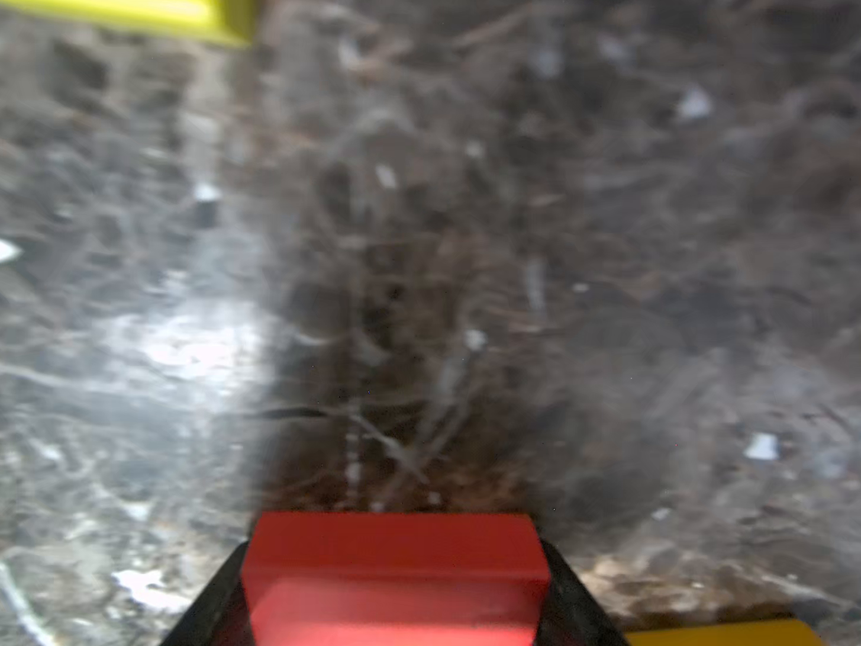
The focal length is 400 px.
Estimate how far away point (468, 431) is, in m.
0.082
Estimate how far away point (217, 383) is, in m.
0.078
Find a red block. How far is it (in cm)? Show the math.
Location: (365, 587)
Opposite edges: (244, 588), (546, 590)
Size in pixels = √((546 - 244)² + (590 - 588)²) = 302 px
Actual size ≈ 6.0 cm
Depth = focal length × actual size / size in pixels = 400 × 6.0 / 302 = 7.9 cm
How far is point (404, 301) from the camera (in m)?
0.070
